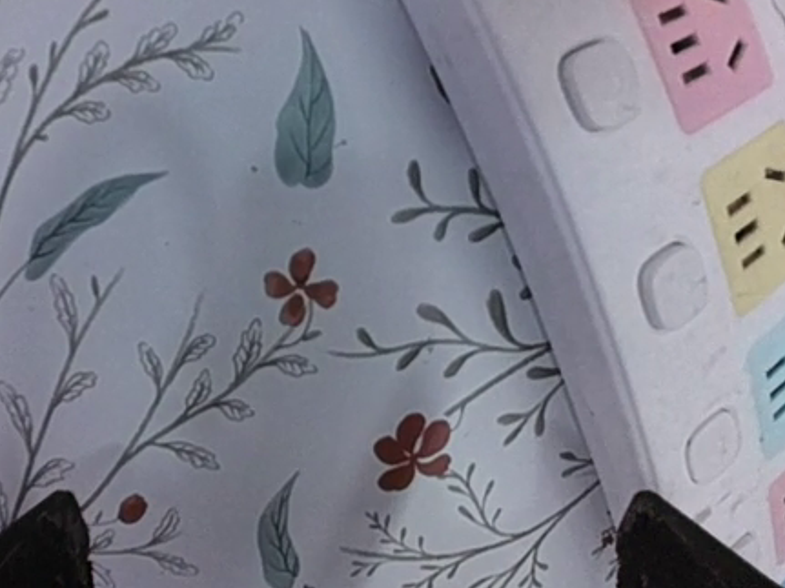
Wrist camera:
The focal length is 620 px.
Question: Horizontally speaking, is the floral cloth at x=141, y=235 right of the tool tip? Return a boolean.
Answer: false

Question: Relative to the gripper, how far over to the left or right is the yellow cube socket at x=754, y=192, in cm? Number only. Count right as positive.
Answer: 8.6

Question: how far do I still have to push forward to be even with the yellow cube socket at x=754, y=192
Use cm. Number only.
Answer: 4.4

